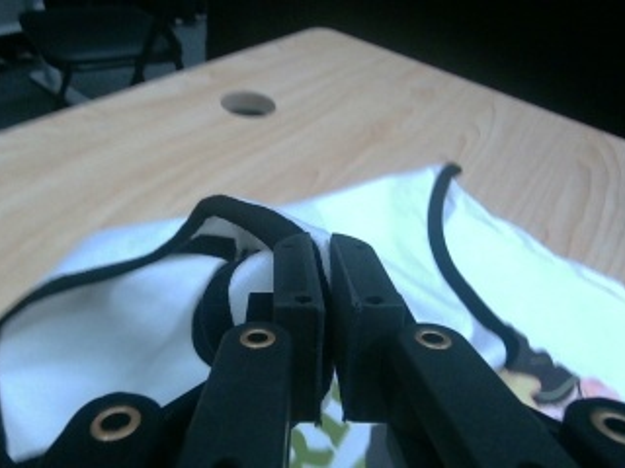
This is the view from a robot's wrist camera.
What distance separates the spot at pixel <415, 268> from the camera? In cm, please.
Depth: 25.3 cm.

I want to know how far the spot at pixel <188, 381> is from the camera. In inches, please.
Roughly 6.9 in from the viewpoint.

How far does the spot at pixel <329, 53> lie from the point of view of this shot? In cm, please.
The camera is 50.5 cm from the spot at pixel <329, 53>.

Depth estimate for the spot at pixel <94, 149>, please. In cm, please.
It's about 29.3 cm away.

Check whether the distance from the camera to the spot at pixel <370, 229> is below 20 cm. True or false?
False

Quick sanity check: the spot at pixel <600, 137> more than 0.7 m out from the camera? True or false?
False

